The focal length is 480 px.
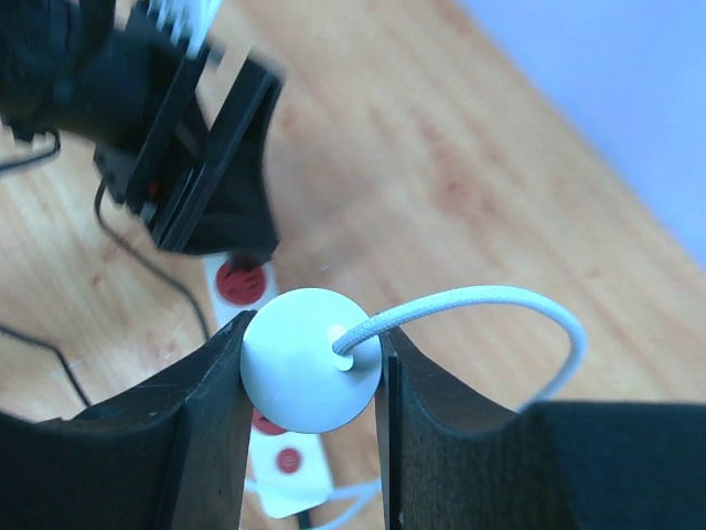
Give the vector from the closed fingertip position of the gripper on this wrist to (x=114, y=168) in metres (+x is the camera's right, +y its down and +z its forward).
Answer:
(-0.108, -0.067, 0.083)

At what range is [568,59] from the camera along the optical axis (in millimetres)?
438

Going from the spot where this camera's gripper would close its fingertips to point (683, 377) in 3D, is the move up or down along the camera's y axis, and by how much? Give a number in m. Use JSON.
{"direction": "down", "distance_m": 0.073}

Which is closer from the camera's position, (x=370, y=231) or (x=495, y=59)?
(x=370, y=231)

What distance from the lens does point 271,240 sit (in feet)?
0.934

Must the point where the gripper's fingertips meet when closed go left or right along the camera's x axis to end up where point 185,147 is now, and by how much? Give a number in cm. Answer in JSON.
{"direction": "left", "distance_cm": 6.7}

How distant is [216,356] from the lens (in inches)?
4.08

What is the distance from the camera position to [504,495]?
0.138ft

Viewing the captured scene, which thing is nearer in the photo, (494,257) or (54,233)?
(54,233)

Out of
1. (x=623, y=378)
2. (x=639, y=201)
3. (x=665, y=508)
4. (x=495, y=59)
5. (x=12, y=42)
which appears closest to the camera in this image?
(x=665, y=508)

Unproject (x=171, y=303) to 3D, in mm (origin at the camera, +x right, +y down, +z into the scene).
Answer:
(-138, 29, 353)

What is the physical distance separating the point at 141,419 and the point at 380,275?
1.062 ft

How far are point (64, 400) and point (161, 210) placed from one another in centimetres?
18.5

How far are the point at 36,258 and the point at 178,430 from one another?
1.158 ft

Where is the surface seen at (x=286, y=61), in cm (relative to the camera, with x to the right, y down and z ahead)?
(-6.4, -19.3, 44.6)

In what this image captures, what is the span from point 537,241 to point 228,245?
0.280 metres

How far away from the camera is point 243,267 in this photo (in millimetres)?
328

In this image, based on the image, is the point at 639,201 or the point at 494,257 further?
the point at 639,201

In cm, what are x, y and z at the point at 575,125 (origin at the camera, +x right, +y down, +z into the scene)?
(21.7, -13.6, 46.9)

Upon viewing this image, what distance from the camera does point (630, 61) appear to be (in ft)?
1.297

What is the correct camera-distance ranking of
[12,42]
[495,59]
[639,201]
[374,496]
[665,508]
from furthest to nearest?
1. [495,59]
2. [639,201]
3. [374,496]
4. [12,42]
5. [665,508]

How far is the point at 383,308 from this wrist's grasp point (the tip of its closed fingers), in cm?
23.3

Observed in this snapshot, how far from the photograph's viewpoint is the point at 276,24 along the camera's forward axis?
459mm

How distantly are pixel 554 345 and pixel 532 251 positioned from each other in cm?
8.2

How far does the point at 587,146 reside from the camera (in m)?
0.465

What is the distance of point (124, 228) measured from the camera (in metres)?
0.367

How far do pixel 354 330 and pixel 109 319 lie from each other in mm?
294
